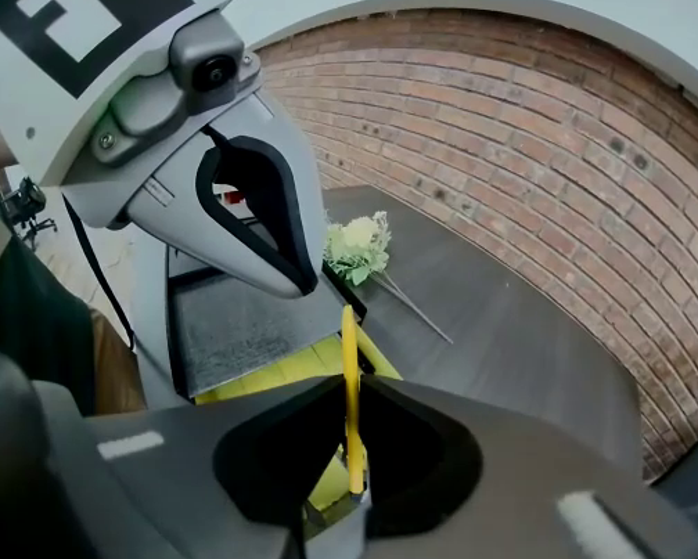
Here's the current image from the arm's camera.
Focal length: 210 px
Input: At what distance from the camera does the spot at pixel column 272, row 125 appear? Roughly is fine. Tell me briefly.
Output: About 9 centimetres.
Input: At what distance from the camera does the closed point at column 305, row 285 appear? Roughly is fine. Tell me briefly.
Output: About 13 centimetres.
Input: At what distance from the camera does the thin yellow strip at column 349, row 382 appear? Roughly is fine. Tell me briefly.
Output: About 11 centimetres.
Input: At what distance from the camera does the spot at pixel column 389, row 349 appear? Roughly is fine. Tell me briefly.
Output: About 30 centimetres.
